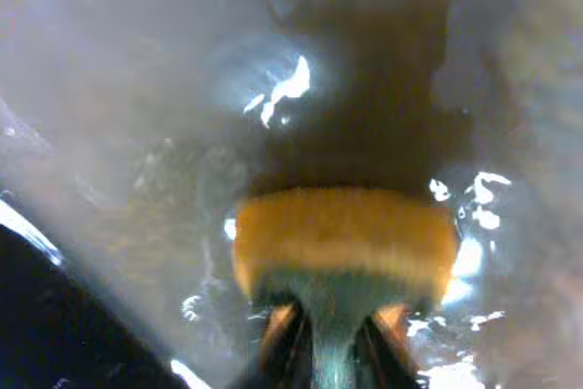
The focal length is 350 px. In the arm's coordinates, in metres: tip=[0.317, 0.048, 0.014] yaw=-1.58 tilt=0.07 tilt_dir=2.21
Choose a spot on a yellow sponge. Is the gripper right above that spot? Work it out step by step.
Yellow sponge: pixel (346, 243)
Going straight down, the gripper lands at: (330, 321)
Error right in the image ≈ 0.004 m
Error up in the image ≈ 0.024 m
Image right, in the arm's axes = (cos(yaw), sin(yaw)) = (cos(-1.58), sin(-1.58)) = (-0.009, -1.000)
Image up, in the arm's axes = (-sin(yaw), cos(yaw)) = (1.000, -0.009)
Move = error right × image right + error up × image up = 0.004 × (-0.009, -1.000) + 0.024 × (1.000, -0.009) = (0.024, -0.004) m
New position = tip + move = (0.317, 0.048) + (0.024, -0.004) = (0.341, 0.044) m
Length of the move = √(0.024² + (-0.004)²) = 0.024 m
Lined up (within 0.02 m)? 0.024 ≥ 0.02, so no
